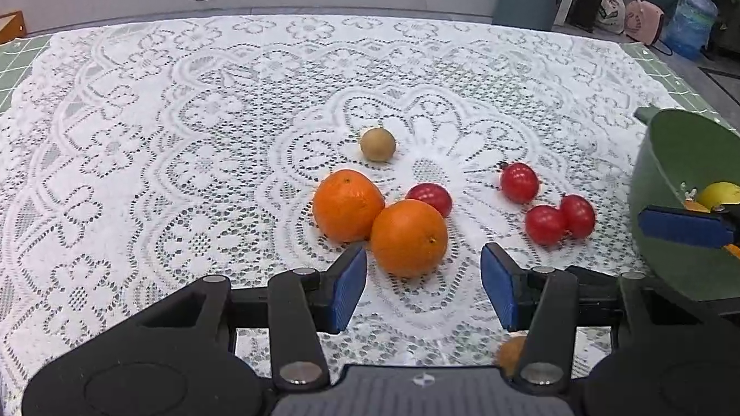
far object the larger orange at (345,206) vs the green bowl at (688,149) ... the green bowl
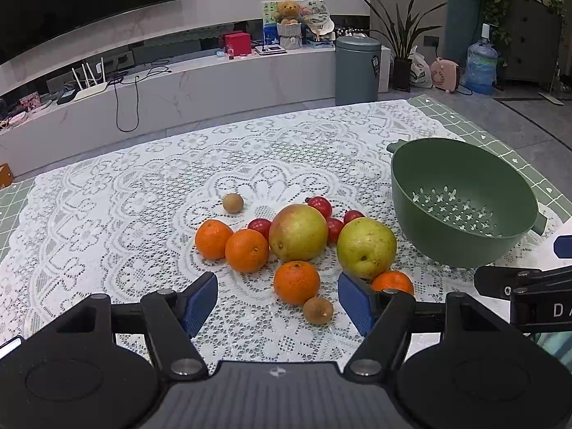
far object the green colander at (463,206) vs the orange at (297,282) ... the green colander
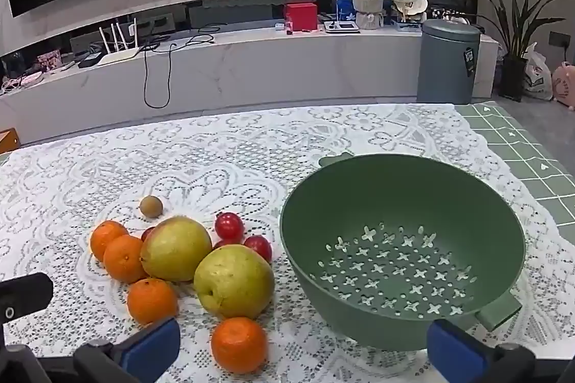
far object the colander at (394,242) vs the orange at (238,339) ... the colander
